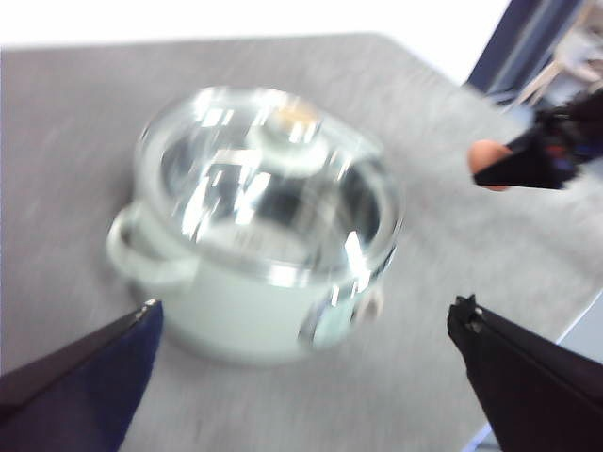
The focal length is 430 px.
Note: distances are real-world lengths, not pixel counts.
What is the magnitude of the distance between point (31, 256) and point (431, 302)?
43.2cm

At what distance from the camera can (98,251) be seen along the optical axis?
0.44 meters

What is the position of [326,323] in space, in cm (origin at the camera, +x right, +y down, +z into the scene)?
(1.5, 8.1, 35.8)

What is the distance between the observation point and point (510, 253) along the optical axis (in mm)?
627

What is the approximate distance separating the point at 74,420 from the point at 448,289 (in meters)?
0.51

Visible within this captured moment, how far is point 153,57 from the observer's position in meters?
0.73

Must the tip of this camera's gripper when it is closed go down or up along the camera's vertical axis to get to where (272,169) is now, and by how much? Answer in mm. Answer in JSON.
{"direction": "up", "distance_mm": 76}

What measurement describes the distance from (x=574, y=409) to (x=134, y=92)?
686 mm

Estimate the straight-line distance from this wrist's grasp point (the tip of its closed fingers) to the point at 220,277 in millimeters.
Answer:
188

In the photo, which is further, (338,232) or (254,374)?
(338,232)

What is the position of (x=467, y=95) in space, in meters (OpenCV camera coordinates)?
(0.373, -0.307, 1.007)

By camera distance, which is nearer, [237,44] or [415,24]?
[237,44]

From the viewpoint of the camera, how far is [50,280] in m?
0.40

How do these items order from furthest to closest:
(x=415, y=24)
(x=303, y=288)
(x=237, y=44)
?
(x=415, y=24) → (x=237, y=44) → (x=303, y=288)

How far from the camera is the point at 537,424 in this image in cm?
9.3

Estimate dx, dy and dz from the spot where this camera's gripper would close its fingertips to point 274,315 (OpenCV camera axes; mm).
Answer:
(-26, 43, 200)

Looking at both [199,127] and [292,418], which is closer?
[292,418]

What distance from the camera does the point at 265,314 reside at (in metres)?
0.33

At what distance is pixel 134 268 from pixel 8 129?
36.4 centimetres

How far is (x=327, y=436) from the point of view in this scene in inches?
14.68

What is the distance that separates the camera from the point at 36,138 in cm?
52.4

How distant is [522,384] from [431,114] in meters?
0.86

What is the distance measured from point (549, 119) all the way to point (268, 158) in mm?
257

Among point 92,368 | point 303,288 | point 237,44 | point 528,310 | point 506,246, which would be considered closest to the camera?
point 92,368

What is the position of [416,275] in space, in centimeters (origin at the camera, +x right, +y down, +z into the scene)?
(13.7, 6.2, 54.3)

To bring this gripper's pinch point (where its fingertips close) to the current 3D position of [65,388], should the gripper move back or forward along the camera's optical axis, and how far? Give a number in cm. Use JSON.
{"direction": "back", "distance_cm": 4.7}

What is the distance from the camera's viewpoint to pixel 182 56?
29.85 inches
